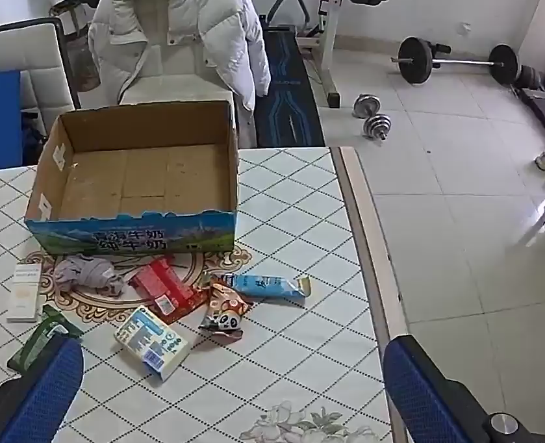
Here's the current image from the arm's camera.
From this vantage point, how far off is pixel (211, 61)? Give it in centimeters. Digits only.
130.9
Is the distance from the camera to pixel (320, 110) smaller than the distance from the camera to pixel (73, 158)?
No.
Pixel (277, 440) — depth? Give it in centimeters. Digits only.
51.4
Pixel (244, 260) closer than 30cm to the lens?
No.
